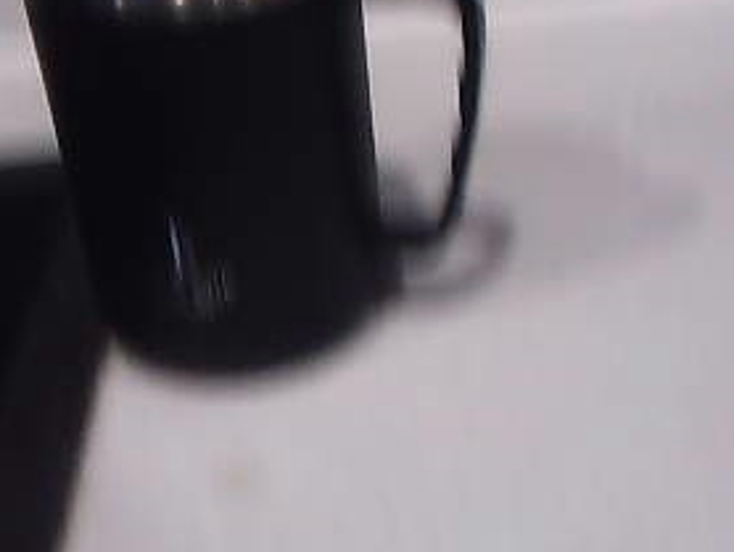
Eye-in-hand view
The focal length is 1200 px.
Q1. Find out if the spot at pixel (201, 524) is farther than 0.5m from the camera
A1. no

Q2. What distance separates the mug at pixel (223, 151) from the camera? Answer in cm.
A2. 28.4cm

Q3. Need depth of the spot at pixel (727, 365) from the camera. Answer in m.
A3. 0.308m

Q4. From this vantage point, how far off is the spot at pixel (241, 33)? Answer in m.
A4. 0.270m

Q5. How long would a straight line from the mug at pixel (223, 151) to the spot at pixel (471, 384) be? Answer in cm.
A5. 8.8cm

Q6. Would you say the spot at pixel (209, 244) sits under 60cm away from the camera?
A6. yes

